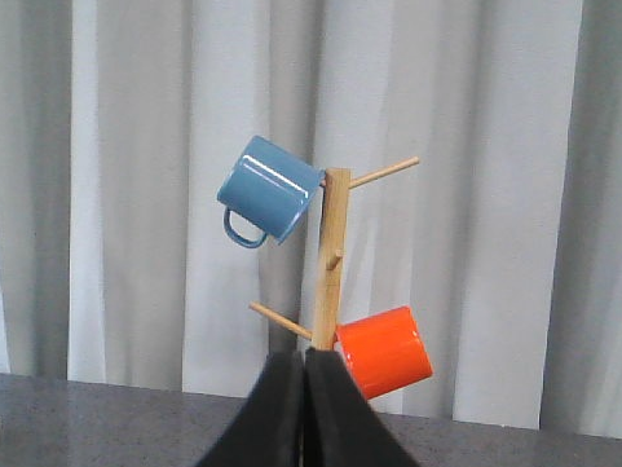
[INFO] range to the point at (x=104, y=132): 682 millimetres
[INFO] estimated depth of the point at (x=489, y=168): 661 millimetres
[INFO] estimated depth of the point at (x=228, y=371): 735 millimetres
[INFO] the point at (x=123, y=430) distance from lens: 648 millimetres
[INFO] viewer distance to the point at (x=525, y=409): 708 millimetres
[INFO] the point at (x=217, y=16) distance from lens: 664 millimetres
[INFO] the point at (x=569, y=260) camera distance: 692 millimetres
